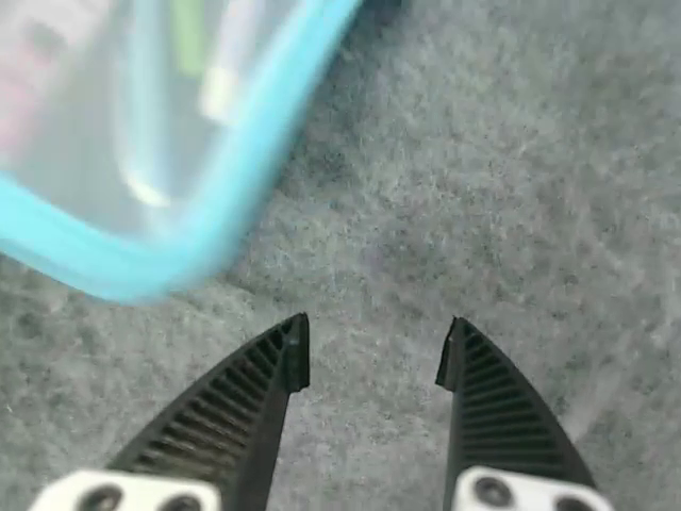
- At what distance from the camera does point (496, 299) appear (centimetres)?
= 18.9
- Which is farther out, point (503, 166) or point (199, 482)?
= point (503, 166)
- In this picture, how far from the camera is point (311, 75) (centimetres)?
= 17.9
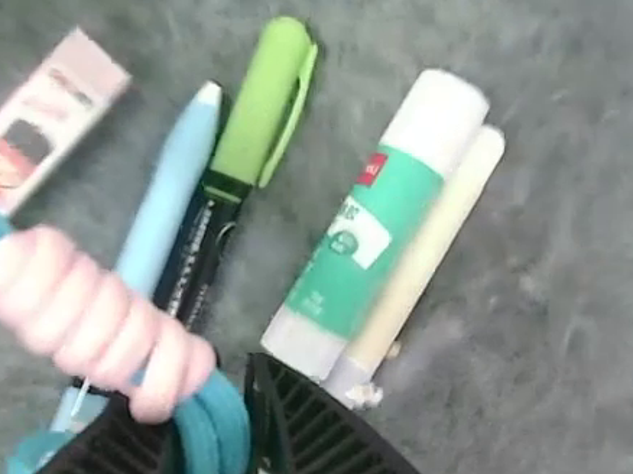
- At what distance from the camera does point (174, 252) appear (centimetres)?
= 16.6
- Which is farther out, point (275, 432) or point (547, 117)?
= point (547, 117)
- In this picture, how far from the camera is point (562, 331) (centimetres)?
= 20.4
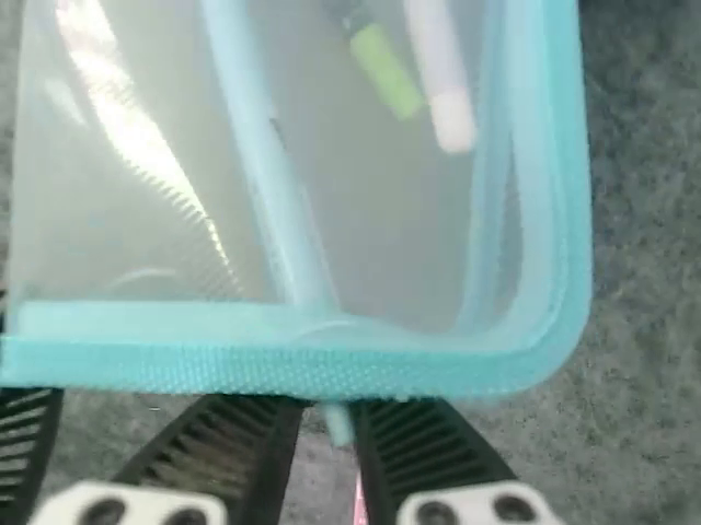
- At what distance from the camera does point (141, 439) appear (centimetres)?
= 19.9
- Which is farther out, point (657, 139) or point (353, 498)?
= point (353, 498)
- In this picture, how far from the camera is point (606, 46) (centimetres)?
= 16.6
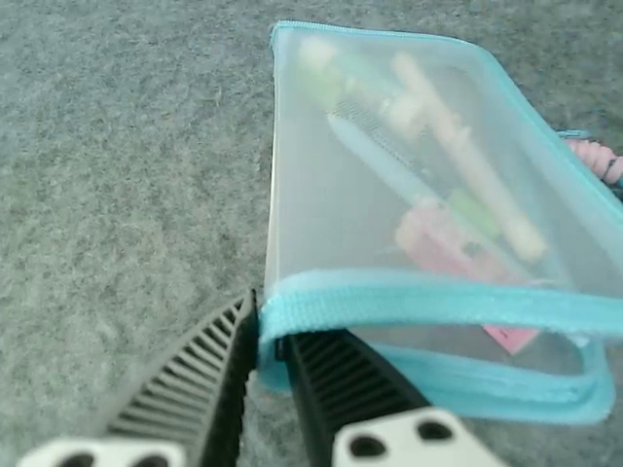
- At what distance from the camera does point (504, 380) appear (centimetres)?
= 14.2
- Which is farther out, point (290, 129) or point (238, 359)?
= point (290, 129)
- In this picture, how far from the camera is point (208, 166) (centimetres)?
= 21.5
